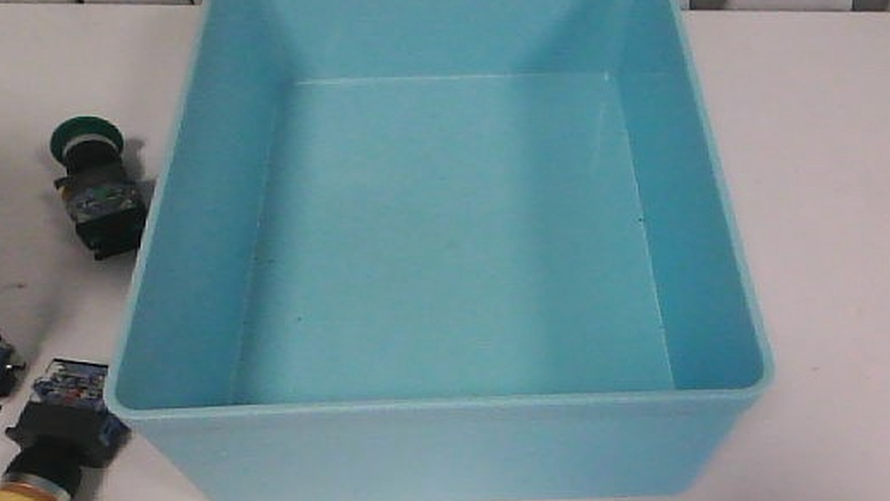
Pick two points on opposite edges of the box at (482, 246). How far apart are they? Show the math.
Real span: about 23.6 cm
Edges: (143, 246), (738, 246)
Span in pixels = 738 - 143 = 595 px
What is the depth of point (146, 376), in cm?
32.8
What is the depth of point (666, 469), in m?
0.365
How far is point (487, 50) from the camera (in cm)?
53.2
